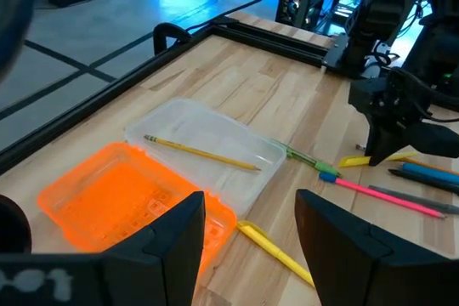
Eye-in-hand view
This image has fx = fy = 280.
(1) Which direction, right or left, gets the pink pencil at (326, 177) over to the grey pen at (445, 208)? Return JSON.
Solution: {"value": "right"}
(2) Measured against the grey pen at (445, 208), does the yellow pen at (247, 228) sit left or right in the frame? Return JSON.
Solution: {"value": "left"}
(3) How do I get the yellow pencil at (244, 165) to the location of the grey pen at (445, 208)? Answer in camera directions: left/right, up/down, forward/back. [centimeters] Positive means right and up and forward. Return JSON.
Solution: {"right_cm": 29.1, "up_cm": -6.2, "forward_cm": -2.2}
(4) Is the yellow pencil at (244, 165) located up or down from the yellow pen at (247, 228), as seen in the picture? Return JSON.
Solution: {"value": "up"}
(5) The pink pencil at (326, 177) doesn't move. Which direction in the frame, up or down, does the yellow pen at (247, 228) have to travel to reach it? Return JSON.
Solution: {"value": "up"}
